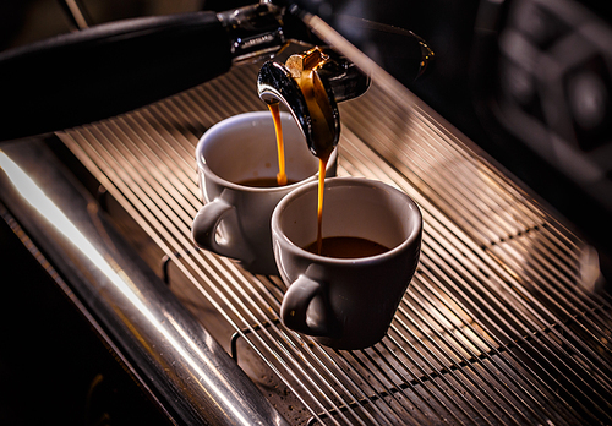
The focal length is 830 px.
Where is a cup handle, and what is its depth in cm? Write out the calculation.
Location: (211, 225)
Edge pixels: (203, 206), (247, 262)
Span in pixels = √((247 − 203)² + (262 − 206)²) = 71 px
Physical span ≈ 3.5 cm
Distance from the camera = focal length × physical span / span in pixels = 830 × 3.5 / 71 = 40.9 cm
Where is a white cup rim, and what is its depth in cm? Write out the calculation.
Location: (245, 187)
Edge pixels: (196, 147), (326, 170)
Span in pixels = √((326 − 196)² + (170 − 147)²) = 132 px
Physical span ≈ 6.6 cm
Distance from the camera = focal length × physical span / span in pixels = 830 × 6.6 / 132 = 41.5 cm
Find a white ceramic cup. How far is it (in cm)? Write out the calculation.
Location: (345, 280)
Edge pixels: (328, 345), (362, 179)
Span in pixels = √((362 − 328)² + (345 − 179)²) = 169 px
Physical span ≈ 7.5 cm
Distance from the camera = focal length × physical span / span in pixels = 830 × 7.5 / 169 = 36.8 cm
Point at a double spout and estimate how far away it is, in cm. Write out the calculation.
Location: (312, 92)
Edge pixels: (276, 61), (339, 137)
Span in pixels = √((339 − 276)² + (137 − 61)²) = 99 px
Physical span ≈ 3.9 cm
Distance from the camera = focal length × physical span / span in pixels = 830 × 3.9 / 99 = 32.7 cm
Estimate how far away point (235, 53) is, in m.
0.42
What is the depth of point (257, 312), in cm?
40.5
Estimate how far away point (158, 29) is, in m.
0.40
